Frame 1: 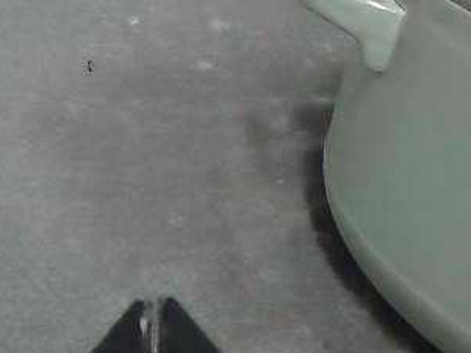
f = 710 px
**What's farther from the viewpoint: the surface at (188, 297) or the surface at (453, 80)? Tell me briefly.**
The surface at (188, 297) is more distant.

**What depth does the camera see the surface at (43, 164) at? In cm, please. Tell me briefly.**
Somewhere near 36.2 cm.

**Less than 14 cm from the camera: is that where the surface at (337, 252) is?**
No.

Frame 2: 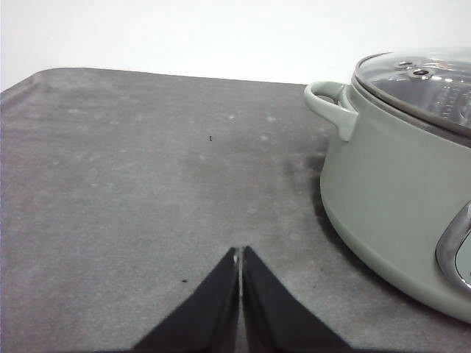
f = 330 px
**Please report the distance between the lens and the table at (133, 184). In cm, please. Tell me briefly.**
36.0 cm, roughly.

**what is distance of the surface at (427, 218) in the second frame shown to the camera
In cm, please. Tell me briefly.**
That's 20.7 cm.

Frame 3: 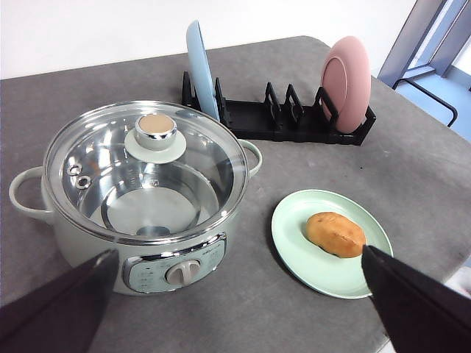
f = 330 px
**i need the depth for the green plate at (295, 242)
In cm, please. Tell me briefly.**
Roughly 54.4 cm from the viewpoint.

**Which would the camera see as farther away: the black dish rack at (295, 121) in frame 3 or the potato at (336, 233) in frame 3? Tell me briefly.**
The black dish rack.

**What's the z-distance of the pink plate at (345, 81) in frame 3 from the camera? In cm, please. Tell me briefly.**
The depth is 66.1 cm.

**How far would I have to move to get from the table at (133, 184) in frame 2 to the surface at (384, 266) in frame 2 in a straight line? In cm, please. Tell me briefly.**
The distance is about 25.6 cm.

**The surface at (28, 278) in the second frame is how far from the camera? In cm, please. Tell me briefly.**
Approximately 24.8 cm.

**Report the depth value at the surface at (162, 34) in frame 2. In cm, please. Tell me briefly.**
It's 67.1 cm away.

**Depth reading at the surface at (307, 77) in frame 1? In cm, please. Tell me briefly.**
It's roughly 48.7 cm from the lens.

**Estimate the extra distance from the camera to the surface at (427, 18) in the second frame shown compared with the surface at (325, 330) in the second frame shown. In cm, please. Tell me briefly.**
Roughly 60.4 cm.

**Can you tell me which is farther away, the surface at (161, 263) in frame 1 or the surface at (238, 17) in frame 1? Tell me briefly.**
My answer is the surface at (238, 17) in frame 1.

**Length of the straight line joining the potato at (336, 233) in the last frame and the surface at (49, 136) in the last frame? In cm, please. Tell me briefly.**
Straight line: 52.4 cm.

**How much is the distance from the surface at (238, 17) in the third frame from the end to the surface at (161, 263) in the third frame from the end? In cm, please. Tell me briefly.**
About 30.2 cm.

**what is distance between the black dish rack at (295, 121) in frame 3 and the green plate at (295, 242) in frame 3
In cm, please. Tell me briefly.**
It comes to 30.0 cm.

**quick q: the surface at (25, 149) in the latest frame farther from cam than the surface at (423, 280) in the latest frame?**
Yes.

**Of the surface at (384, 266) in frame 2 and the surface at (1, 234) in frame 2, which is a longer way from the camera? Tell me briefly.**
The surface at (1, 234) in frame 2 lies farther out.

